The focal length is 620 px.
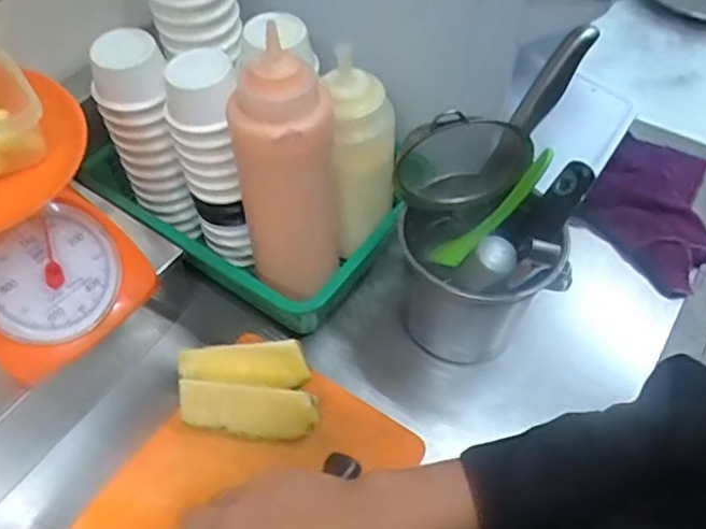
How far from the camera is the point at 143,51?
0.508m

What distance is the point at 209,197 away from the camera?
56.5 cm

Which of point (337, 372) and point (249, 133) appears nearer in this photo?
point (249, 133)

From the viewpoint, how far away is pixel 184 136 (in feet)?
1.673

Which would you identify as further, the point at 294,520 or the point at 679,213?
the point at 679,213

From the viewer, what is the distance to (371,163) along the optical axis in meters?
0.546

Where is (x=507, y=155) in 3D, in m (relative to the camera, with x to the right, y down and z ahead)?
(0.122, -0.087, 0.496)

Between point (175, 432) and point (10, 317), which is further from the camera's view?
point (175, 432)

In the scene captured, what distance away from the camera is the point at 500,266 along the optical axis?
0.442m

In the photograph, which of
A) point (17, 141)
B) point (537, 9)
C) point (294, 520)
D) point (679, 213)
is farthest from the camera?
point (679, 213)

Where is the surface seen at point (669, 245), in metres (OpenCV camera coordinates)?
(0.320, -0.019, 0.639)

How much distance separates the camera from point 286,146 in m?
0.436

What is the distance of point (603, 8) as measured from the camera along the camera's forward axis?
489mm

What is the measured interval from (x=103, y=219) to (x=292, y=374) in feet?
0.660

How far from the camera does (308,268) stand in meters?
0.568

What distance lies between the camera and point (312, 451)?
0.514 metres

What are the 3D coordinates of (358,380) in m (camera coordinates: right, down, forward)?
(0.005, 0.107, 0.571)

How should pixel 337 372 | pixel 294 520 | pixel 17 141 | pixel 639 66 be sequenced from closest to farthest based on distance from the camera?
pixel 294 520 → pixel 17 141 → pixel 337 372 → pixel 639 66

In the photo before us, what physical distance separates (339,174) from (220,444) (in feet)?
0.821

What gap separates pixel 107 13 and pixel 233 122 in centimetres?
28.6

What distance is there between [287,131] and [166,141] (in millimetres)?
172

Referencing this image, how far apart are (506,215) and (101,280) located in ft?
1.117

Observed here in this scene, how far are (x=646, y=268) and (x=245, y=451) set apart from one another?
17.20 inches
